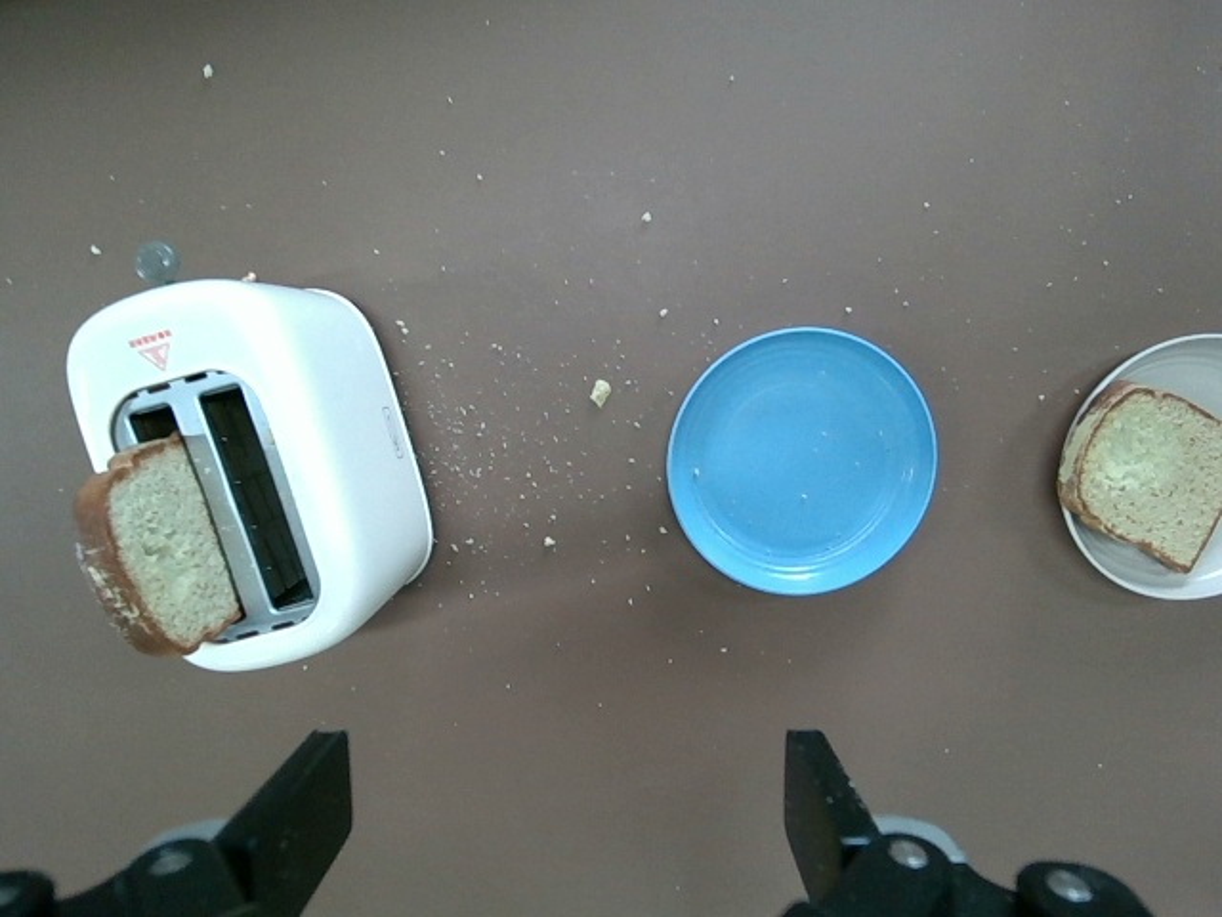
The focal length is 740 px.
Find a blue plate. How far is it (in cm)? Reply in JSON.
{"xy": [804, 444], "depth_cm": 55.5}
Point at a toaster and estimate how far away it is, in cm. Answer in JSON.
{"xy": [270, 377], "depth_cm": 39.9}
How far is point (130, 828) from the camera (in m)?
0.618
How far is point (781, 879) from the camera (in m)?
0.618
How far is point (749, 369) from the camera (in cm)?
54.1
